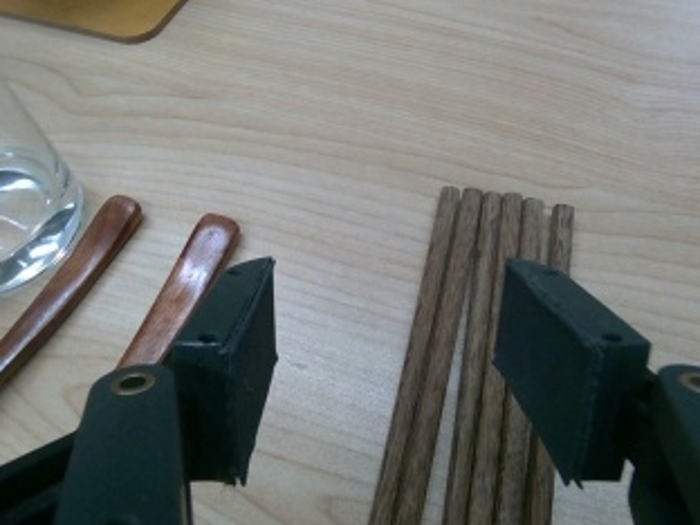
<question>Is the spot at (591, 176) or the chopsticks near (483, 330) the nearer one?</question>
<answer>chopsticks near (483, 330)</answer>
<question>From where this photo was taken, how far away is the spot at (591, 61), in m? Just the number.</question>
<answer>0.212</answer>
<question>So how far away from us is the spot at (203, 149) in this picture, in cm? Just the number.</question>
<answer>20.2</answer>
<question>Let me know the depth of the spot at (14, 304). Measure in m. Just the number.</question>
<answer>0.171</answer>
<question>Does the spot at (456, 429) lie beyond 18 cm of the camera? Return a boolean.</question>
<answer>False</answer>
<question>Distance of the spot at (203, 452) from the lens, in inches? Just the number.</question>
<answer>2.9</answer>
